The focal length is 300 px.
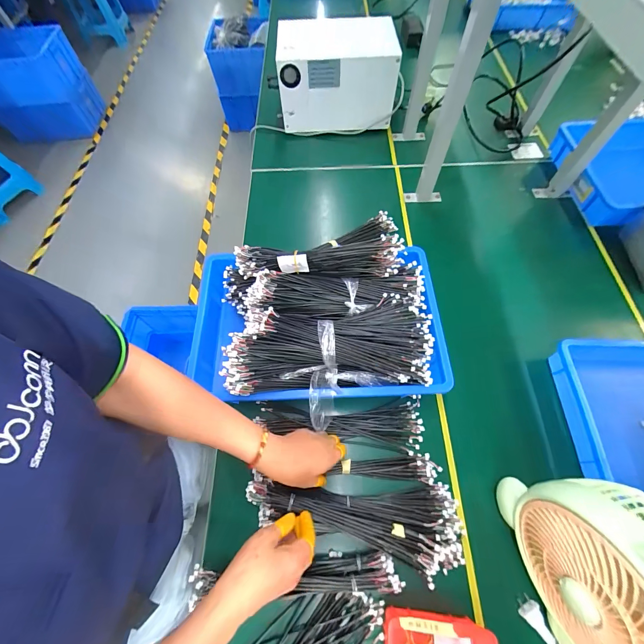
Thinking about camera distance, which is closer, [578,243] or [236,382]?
[236,382]

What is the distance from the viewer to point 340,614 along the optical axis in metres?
0.413

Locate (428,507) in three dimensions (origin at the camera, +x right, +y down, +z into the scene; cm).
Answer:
(16.0, 27.8, 45.0)

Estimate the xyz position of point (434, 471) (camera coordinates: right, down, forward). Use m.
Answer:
(0.184, 0.243, 0.486)

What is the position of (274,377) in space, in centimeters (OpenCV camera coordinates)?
(-7.5, 8.8, 47.7)

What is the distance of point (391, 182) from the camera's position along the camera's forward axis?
816 mm

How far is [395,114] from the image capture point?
0.836 m

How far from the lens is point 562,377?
0.528m

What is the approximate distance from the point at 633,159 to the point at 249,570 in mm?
1110

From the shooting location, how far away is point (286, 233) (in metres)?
0.995

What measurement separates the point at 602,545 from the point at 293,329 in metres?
0.437

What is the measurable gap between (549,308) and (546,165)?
13.96 inches

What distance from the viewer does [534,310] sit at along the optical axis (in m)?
0.803

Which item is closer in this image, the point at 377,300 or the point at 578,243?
the point at 377,300

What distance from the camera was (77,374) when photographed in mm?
240

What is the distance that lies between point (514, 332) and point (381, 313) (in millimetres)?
554

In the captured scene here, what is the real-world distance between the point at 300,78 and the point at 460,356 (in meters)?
0.880

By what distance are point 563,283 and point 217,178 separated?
1.930 metres

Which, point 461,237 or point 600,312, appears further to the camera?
point 461,237

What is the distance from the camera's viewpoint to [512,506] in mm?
433

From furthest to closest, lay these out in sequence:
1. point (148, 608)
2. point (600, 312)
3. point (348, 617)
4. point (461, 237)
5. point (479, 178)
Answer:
point (461, 237) → point (479, 178) → point (600, 312) → point (348, 617) → point (148, 608)

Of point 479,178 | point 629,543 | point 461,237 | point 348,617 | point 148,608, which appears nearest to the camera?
point 629,543

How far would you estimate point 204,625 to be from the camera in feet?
0.910
